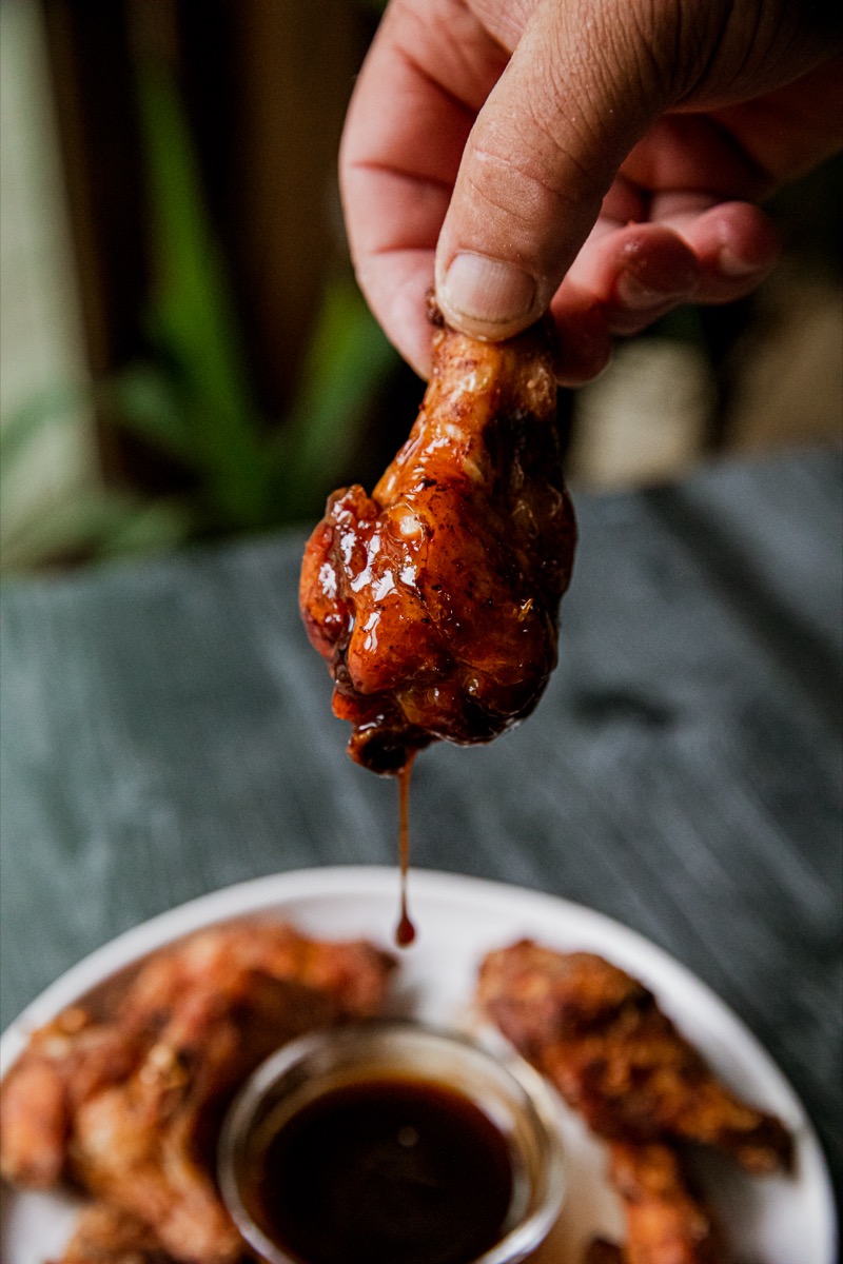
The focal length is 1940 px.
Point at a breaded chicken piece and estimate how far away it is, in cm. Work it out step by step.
Location: (620, 1054)
Endpoints: (486, 961), (779, 1168)
Apparent size = √((779 - 486)² + (1168 - 961)²) = 359 px
Real size ≈ 7.7 cm
Depth = focal length × real size / apparent size = 1940 × 7.7 / 359 = 41.6 cm
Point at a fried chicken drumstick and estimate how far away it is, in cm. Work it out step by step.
Location: (449, 560)
Endpoints: (388, 769), (525, 333)
Apparent size = √((525 - 388)² + (769 - 333)²) = 457 px
Real size ≈ 8.4 cm
Depth = focal length × real size / apparent size = 1940 × 8.4 / 457 = 35.7 cm
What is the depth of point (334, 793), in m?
0.521
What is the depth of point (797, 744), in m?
0.544
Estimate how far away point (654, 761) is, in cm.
53.9
